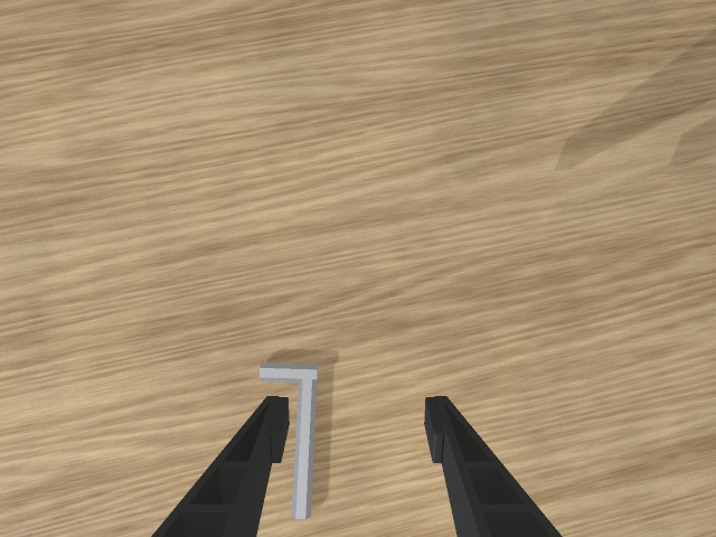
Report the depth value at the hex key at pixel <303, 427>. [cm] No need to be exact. 20
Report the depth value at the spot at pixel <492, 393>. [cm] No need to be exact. 21
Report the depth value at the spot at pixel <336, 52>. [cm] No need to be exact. 23
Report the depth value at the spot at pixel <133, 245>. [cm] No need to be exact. 21
